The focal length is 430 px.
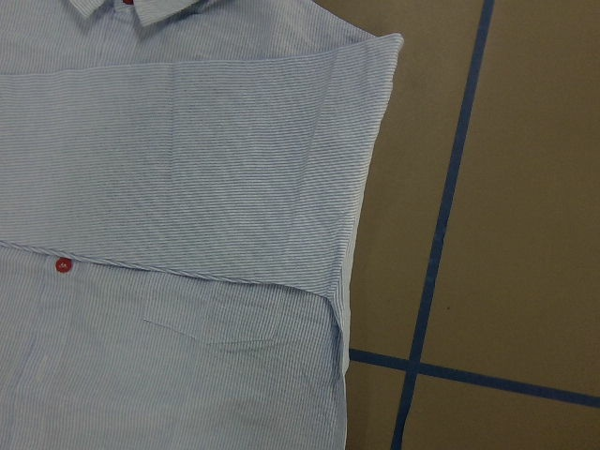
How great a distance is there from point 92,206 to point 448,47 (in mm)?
346

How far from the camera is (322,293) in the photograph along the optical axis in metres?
0.370

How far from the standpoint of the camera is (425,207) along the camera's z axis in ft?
1.275

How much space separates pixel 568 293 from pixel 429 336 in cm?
13.4

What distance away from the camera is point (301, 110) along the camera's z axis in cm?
38.3

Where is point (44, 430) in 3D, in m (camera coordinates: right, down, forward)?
(-0.212, 0.171, 0.356)

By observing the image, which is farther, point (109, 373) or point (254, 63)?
point (254, 63)

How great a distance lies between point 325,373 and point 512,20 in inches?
14.38

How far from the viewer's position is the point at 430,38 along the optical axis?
397 millimetres

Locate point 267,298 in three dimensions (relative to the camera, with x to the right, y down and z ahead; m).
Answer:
(-0.029, 0.065, 0.373)

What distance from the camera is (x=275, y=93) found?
383mm

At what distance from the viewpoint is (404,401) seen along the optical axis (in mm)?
378

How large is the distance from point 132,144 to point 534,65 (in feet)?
1.220

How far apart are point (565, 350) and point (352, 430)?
0.205 m

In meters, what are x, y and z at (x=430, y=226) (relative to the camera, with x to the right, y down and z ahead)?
(0.116, 0.002, 0.388)

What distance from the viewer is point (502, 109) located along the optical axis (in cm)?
39.8

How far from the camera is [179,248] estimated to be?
1.212 ft

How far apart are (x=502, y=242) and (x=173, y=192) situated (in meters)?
0.295

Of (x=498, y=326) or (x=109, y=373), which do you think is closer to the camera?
(x=109, y=373)

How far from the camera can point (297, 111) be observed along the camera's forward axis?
0.383m
